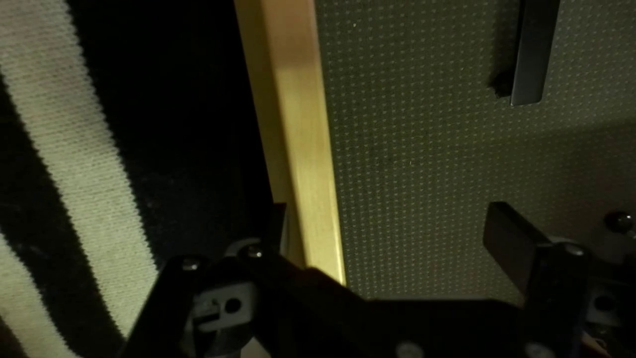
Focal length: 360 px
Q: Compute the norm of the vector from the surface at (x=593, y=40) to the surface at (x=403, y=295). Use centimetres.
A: 85.4cm
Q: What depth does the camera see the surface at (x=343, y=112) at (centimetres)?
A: 88.4cm
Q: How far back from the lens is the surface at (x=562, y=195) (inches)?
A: 42.6in
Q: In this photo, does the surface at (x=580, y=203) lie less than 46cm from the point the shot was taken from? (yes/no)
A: no
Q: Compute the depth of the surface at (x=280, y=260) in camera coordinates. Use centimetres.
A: 11.3cm
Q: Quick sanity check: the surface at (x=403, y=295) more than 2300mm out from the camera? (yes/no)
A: no
